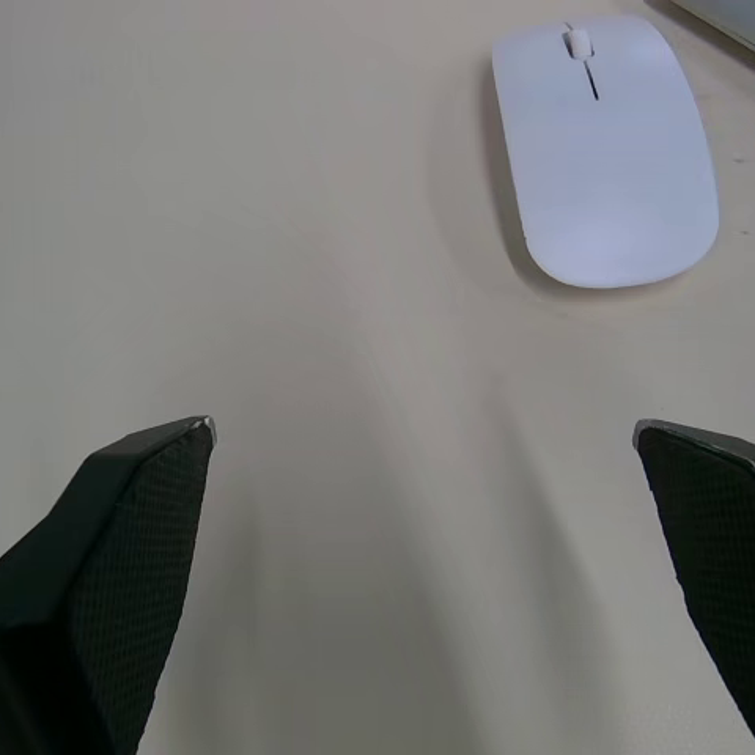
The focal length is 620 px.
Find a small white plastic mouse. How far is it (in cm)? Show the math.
Location: (603, 125)
Opposite edges: (511, 170), (703, 133)
Apparent size = √((703 - 511)² + (170 - 133)²) = 196 px
Actual size ≈ 5.6 cm
Depth = focal length · actual size / apparent size = 620 · 5.6 / 196 = 17.7 cm
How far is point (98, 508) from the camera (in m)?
0.066
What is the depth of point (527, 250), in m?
0.193
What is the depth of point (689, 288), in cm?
18.0
